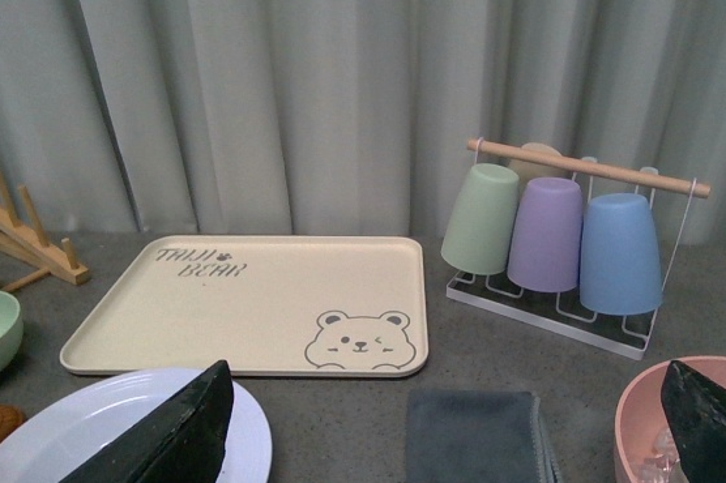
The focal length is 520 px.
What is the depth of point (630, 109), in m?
0.701
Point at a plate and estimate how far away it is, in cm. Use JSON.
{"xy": [88, 419], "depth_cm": 43.8}
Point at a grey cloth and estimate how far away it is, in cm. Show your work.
Position in the image: (482, 469)
Edge pixels: (406, 458), (554, 458)
Apparent size = 554 - 406 = 148 px
Real size ~ 12.2 cm
Distance from the camera = focal length * real size / apparent size = 520 * 12.2 / 148 = 42.9 cm
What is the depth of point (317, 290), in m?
0.658
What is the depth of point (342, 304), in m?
0.632
